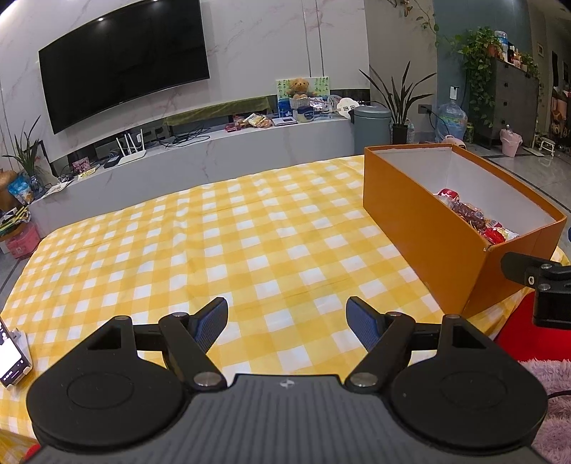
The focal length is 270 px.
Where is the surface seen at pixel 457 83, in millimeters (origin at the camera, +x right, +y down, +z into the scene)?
(1601, -1466, 1788)

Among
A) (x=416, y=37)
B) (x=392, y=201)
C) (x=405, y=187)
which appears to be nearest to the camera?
(x=405, y=187)

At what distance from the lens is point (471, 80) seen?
170.3cm

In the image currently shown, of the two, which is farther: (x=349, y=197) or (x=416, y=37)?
(x=416, y=37)

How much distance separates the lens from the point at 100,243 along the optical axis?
18.97 inches

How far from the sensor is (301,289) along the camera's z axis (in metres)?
0.335

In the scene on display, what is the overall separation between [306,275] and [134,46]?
1.740 m

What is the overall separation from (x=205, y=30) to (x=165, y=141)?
0.813m

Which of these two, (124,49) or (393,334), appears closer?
(393,334)

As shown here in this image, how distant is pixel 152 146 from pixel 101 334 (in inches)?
72.58

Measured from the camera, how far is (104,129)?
142.5 centimetres

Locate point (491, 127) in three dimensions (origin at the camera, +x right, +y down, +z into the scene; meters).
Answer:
(1.947, -1.070, 1.792)

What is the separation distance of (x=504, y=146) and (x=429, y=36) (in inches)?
49.62

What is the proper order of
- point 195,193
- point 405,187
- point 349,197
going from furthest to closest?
1. point 195,193
2. point 349,197
3. point 405,187

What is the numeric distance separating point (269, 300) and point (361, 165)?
1.542 ft

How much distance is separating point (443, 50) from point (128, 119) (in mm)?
2615

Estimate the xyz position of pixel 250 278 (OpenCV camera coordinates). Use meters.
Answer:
(-0.049, 0.054, 0.361)

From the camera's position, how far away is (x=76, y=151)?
145.6cm

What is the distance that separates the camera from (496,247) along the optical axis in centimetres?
18.6

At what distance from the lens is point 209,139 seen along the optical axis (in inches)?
59.30

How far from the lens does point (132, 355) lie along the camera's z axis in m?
0.062

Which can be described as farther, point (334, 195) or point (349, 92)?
point (349, 92)

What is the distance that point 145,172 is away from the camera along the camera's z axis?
146.6 cm
